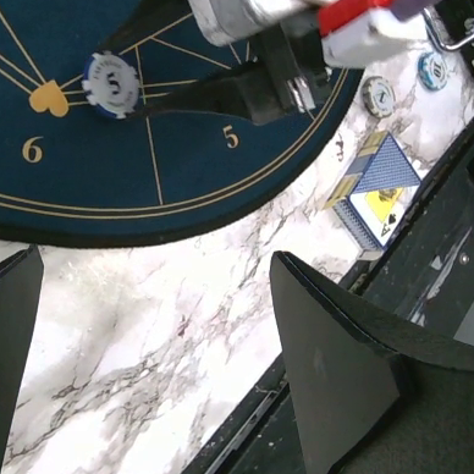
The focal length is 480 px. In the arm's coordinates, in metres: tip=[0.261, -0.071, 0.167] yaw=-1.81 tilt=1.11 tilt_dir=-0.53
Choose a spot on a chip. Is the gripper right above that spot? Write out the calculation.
Chip: at (111, 86)
Where the gripper would land: (35, 270)
Offset right in the picture: about 0.033 m
Offset up in the picture: about 0.109 m
Picture right, in the arm's axes = (cos(yaw), sin(yaw)) = (cos(-1.81), sin(-1.81)) = (-0.237, -0.972)
Picture up, in the arm's axes = (-sin(yaw), cos(yaw)) = (0.972, -0.237)
Move = offset right * picture right + offset up * picture up = 0.033 * (-0.237, -0.972) + 0.109 * (0.972, -0.237) = (0.098, -0.058) m
Goal = tip + move = (0.261, -0.071) + (0.098, -0.058) = (0.359, -0.129) m
Distance to move = sqrt(0.098^2 + (-0.058)^2) = 0.114 m
Lined up (within 0.02 m)? 0.114 >= 0.02, so no
